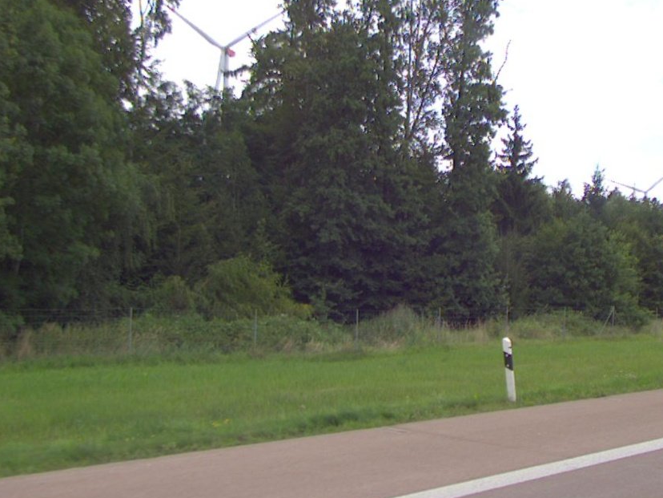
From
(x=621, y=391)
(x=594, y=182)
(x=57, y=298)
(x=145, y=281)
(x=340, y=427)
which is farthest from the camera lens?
(x=594, y=182)

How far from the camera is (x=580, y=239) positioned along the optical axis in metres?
54.5

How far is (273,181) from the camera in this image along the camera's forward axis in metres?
60.7

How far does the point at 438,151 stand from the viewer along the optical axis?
53.4 metres

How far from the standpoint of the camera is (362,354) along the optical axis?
3203 centimetres

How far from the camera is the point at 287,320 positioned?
37224 mm

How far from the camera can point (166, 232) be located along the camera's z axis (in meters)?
44.9

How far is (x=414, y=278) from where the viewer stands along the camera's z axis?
5206 cm

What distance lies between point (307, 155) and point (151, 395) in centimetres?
3145

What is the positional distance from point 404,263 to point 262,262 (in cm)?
1249

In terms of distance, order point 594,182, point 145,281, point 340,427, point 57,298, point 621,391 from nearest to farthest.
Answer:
point 340,427, point 621,391, point 57,298, point 145,281, point 594,182

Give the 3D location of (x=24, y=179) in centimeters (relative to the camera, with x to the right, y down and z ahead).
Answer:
(-1166, -253, 3089)

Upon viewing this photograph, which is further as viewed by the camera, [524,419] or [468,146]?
[468,146]

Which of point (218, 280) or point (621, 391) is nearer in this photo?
point (621, 391)

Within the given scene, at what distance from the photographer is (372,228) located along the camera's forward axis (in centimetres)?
4839

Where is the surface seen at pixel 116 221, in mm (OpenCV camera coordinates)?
(-9330, -1106, 35097)

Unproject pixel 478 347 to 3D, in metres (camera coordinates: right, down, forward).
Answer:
(6.56, 4.21, 34.95)

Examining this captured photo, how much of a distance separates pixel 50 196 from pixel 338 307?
24898 mm

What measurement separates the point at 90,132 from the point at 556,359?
18.1m

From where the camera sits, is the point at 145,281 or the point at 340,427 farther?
the point at 145,281

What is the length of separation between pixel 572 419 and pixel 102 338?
22094 millimetres

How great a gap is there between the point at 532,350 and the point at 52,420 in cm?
2237

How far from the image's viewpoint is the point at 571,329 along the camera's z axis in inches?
1936
